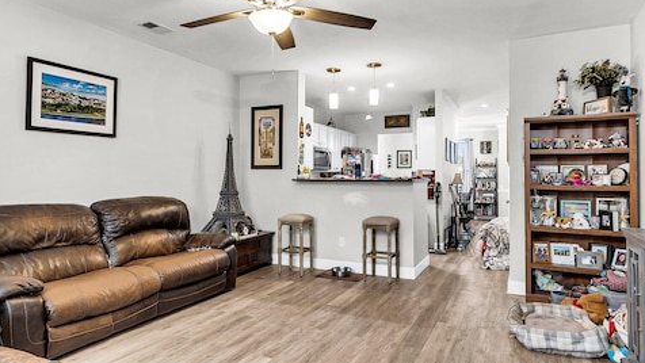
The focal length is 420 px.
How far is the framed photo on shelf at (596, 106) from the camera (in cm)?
379.2
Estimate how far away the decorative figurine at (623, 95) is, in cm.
363.1
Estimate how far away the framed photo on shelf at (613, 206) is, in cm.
379.1
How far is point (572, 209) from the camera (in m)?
3.988
